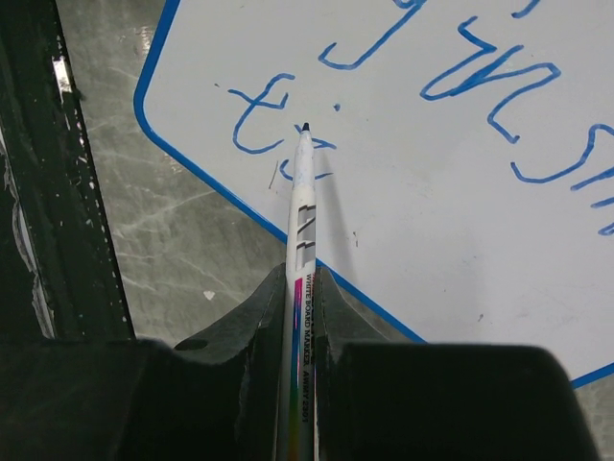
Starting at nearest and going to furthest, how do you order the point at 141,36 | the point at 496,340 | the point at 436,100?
1. the point at 436,100
2. the point at 496,340
3. the point at 141,36

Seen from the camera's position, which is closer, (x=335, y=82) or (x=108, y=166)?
(x=335, y=82)

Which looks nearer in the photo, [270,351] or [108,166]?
[270,351]

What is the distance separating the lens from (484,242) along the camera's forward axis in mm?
197

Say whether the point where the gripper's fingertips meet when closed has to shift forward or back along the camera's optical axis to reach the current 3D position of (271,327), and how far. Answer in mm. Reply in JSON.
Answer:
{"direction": "back", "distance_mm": 56}

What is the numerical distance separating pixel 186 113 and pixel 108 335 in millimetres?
237

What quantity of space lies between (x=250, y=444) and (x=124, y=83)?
0.336 metres

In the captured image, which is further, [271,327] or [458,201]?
[458,201]

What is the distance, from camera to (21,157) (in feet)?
1.036

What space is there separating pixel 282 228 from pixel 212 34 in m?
0.107

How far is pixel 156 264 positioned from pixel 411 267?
231 millimetres

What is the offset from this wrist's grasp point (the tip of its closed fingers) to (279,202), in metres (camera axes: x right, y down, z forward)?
(-0.015, -0.033, 0.066)

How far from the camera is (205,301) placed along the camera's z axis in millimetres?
344

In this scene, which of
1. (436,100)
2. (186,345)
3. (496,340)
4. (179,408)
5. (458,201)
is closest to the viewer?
(179,408)

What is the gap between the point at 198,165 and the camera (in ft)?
0.712

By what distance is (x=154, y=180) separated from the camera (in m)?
0.331

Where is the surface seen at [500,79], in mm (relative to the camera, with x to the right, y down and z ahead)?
(79, -63, 158)

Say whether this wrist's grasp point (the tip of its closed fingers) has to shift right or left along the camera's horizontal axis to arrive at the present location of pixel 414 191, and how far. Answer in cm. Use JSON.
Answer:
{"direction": "right", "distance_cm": 5.6}

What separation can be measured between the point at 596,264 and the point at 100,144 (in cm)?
36.7

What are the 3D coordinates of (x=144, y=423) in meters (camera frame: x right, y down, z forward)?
(-0.016, 0.018, 0.035)

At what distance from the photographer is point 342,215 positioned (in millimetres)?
209

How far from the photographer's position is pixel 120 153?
326 millimetres

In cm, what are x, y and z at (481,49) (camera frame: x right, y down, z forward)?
(6.9, -7.4, 15.5)

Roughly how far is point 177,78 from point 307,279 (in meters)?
0.136

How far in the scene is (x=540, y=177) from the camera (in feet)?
0.572

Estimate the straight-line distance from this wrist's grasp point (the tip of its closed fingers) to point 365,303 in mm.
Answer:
98

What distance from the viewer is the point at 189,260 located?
1.114 feet
